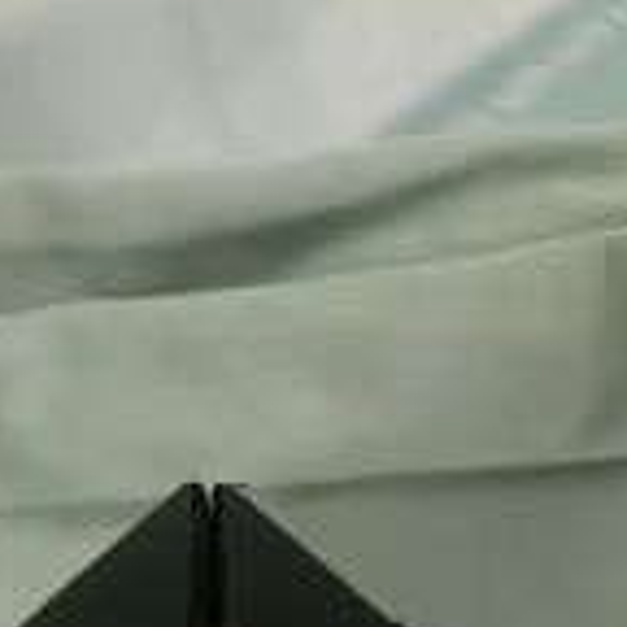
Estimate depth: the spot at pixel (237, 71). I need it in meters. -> The spot at pixel (237, 71) sits about 0.298 m away.
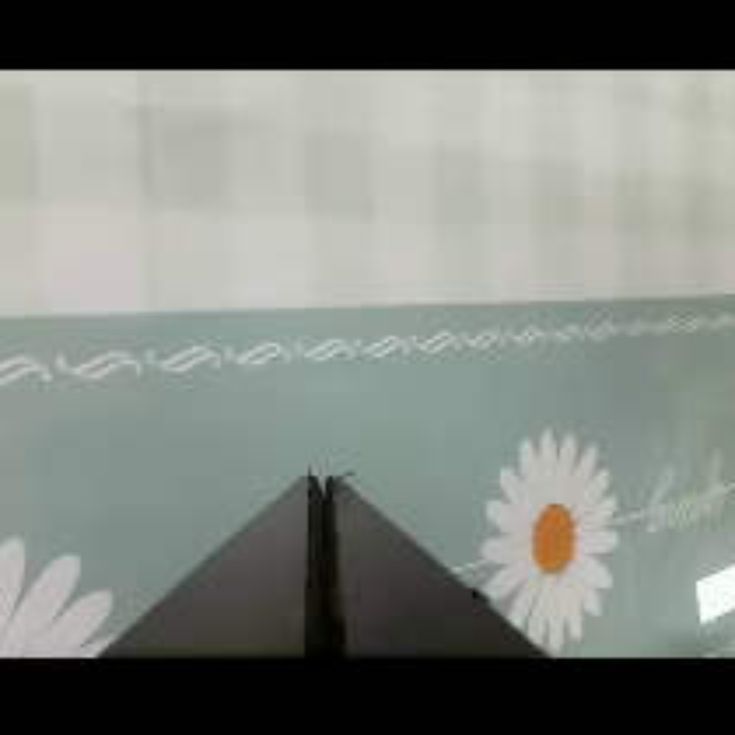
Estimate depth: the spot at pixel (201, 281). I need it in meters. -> The spot at pixel (201, 281) sits about 0.336 m away.
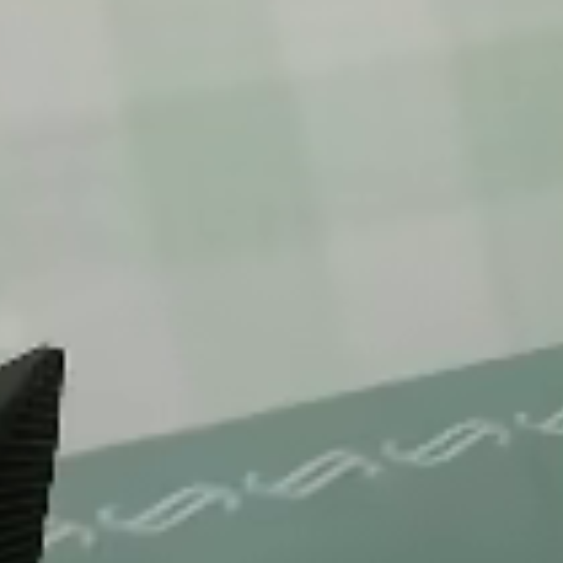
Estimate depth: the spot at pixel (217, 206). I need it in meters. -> The spot at pixel (217, 206) sits about 0.298 m away.
